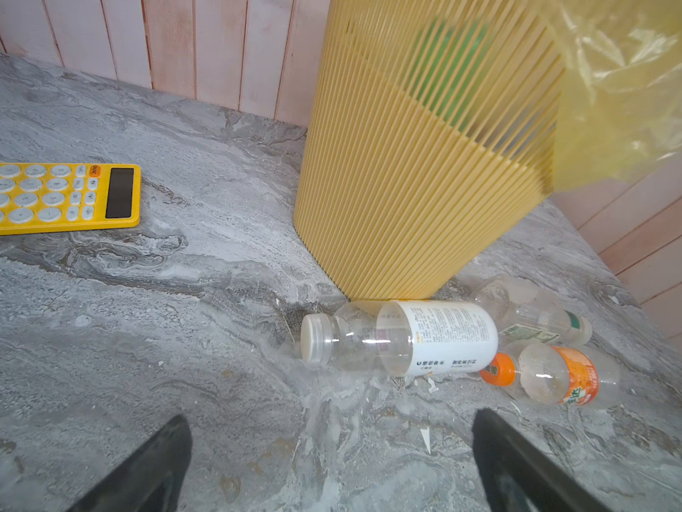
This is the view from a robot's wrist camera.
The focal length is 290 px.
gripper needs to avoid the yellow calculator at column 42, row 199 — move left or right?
Right.
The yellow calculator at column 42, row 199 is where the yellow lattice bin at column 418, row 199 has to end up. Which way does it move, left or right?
Left.
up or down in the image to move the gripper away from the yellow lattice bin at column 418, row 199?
Down.
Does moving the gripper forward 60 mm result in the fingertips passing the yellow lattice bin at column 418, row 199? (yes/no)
No.
